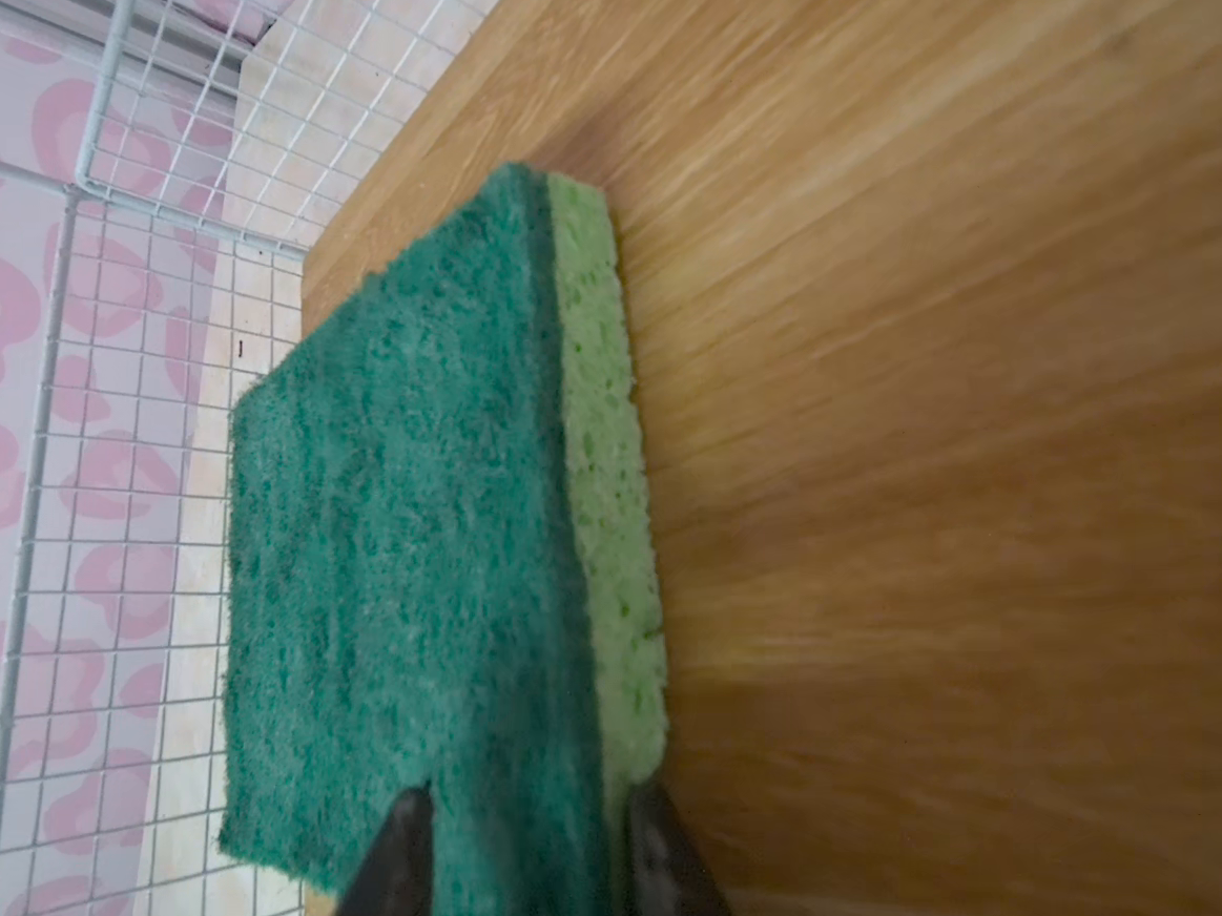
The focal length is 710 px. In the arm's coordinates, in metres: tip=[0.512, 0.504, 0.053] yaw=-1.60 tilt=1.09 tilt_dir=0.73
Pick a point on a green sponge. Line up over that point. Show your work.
Green sponge: pixel (441, 561)
Spot straight below the gripper: (516, 826)
Offset right in the image ≈ -0.018 m
Offset up in the image ≈ 0.033 m
Image right, in the arm's axes = (cos(yaw), sin(yaw)) = (cos(-1.60), sin(-1.60)) = (-0.029, -1.000)
Image up, in the arm's axes = (-sin(yaw), cos(yaw)) = (1.000, -0.029)
Move = offset right × image right + offset up × image up = -0.018 × (-0.029, -1.000) + 0.033 × (1.000, -0.029) = (0.034, 0.017) m
Goal = tip + move = (0.512, 0.504) + (0.034, 0.017) = (0.546, 0.521) m
Length of the move = √(0.034² + 0.017²) = 0.038 m
Lined up before the move (within 0.02 m)? 0.038 ≥ 0.02, so no
